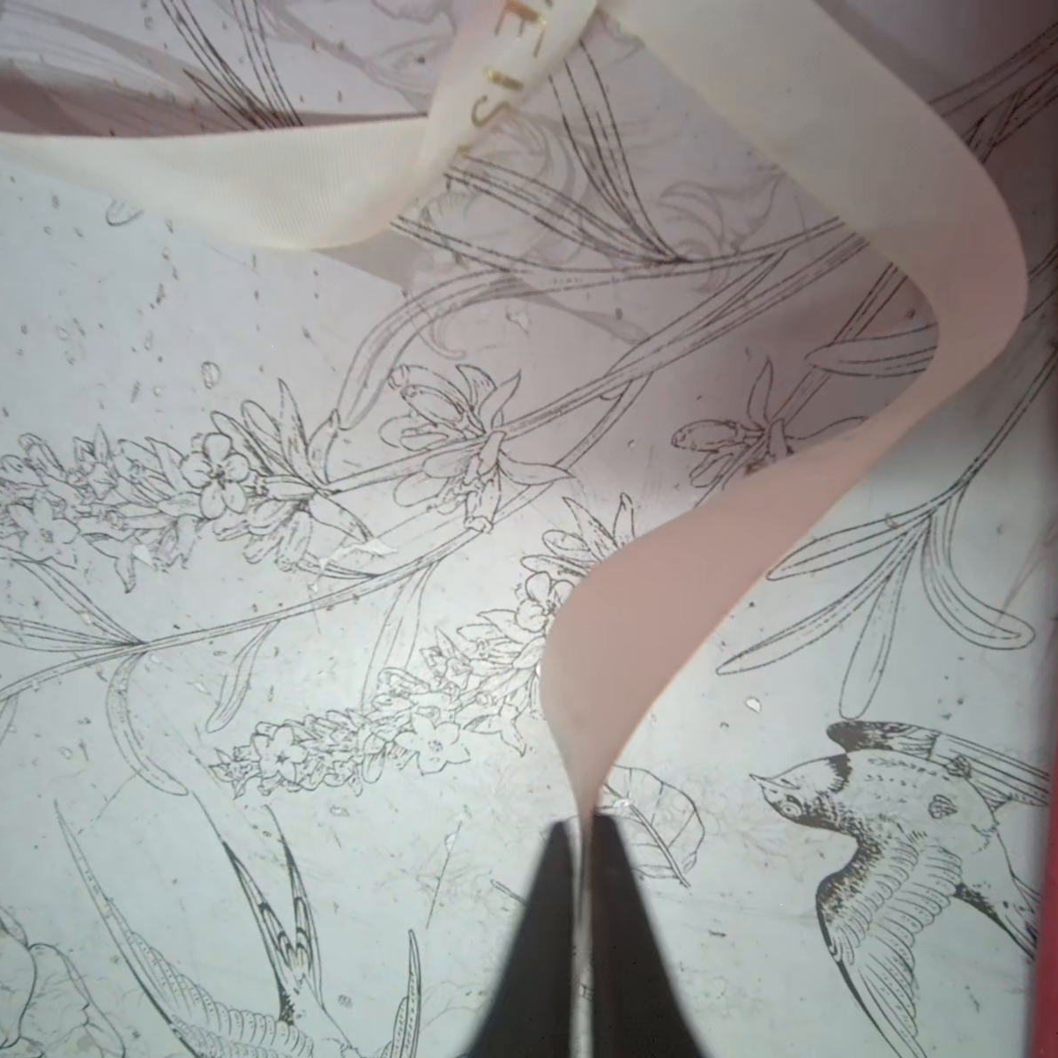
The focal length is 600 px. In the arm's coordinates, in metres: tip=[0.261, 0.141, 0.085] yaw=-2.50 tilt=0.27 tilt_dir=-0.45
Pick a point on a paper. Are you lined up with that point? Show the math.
Paper: at (128, 460)
Where the gripper would land: (607, 638)
Gap right in the image ≈ -0.138 m
Gap up in the image ≈ 0.046 m
Image right, in the arm's axes = (cos(yaw), sin(yaw)) = (cos(-2.50), sin(-2.50)) = (-0.801, -0.598)
Image up, in the arm's axes = (-sin(yaw), cos(yaw)) = (0.598, -0.801)
Move = gap right · image right + gap up · image up = -0.138 · (-0.801, -0.598) + 0.046 · (0.598, -0.801) = (0.138, 0.046) m
New position = tip + move = (0.261, 0.141) + (0.138, 0.046) = (0.399, 0.187) m
Distance to move = √(0.138² + 0.046²) = 0.145 m
Lined up (within 0.02 m)? 0.145 ≥ 0.02, so no
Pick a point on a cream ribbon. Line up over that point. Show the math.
Cream ribbon: at (298, 189)
Where the gripper would land: (607, 638)
Gap right in the image ≈ -0.076 m
Gap up in the image ≈ 0.110 m
Image right, in the arm's axes = (cos(yaw), sin(yaw)) = (cos(-2.50), sin(-2.50)) = (-0.801, -0.598)
Image up, in the arm's axes = (-sin(yaw), cos(yaw)) = (0.598, -0.801)
Move = gap right · image right + gap up · image up = -0.076 · (-0.801, -0.598) + 0.110 · (0.598, -0.801) = (0.127, -0.043) m
New position = tip + move = (0.261, 0.141) + (0.127, -0.043) = (0.388, 0.098) m
Distance to move = √(0.127² + (-0.043)²) = 0.134 m
Lined up already (within 0.02 m)? 0.134 ≥ 0.02, so no
